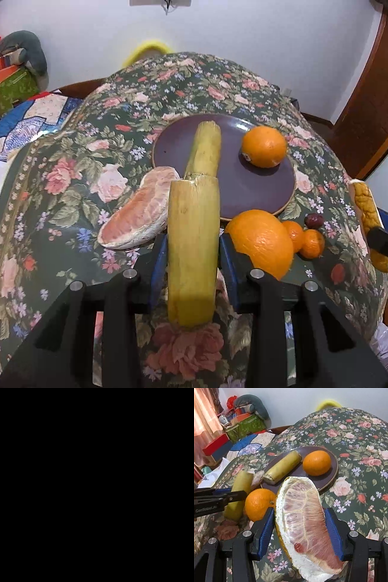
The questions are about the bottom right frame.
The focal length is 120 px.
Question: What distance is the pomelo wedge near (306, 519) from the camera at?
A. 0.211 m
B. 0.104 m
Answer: B. 0.104 m

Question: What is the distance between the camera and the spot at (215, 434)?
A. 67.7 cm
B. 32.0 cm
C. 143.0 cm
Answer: C. 143.0 cm

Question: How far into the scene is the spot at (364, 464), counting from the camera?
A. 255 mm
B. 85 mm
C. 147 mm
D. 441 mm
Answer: A. 255 mm

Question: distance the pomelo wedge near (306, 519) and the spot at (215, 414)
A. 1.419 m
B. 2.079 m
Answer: B. 2.079 m

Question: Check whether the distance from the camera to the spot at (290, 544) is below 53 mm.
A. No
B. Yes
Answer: A. No

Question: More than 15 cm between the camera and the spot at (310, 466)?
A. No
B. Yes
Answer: B. Yes

